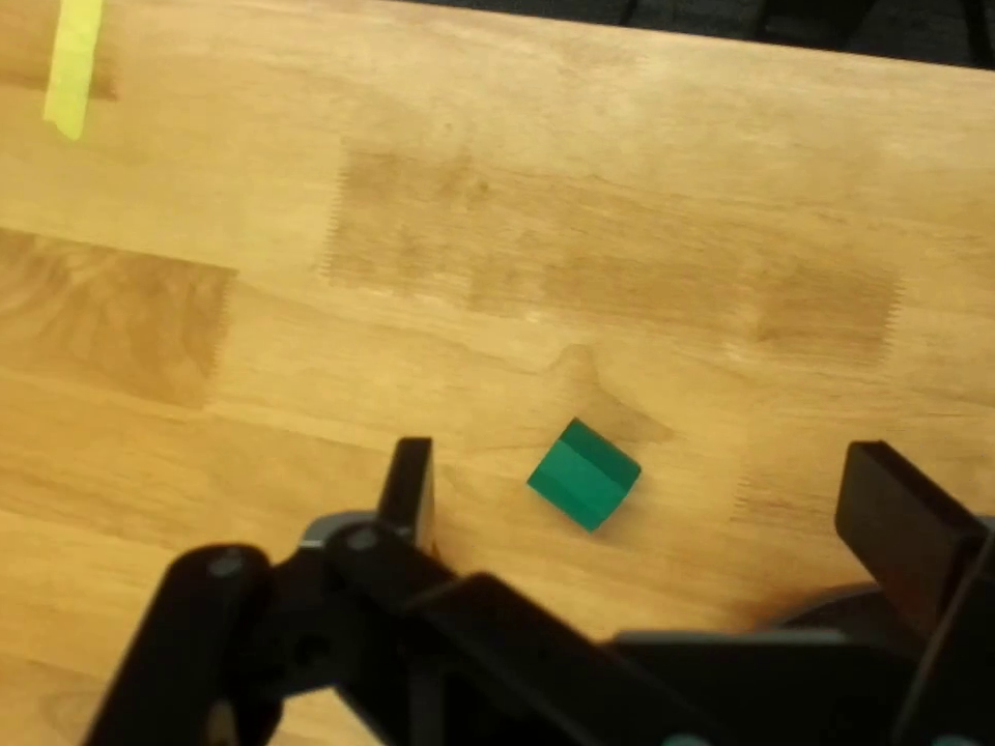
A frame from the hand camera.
Out of the flat yellow strip @ (73,67) and the bowl there @ (824,610), closest to the camera is the bowl there.
The true width of the green block @ (584,475) is 0.039 m.
The depth at the green block @ (584,475) is 0.331 m.
The distance separating the bowl there @ (824,610) and the flat yellow strip @ (73,67) is roughly 0.469 m.
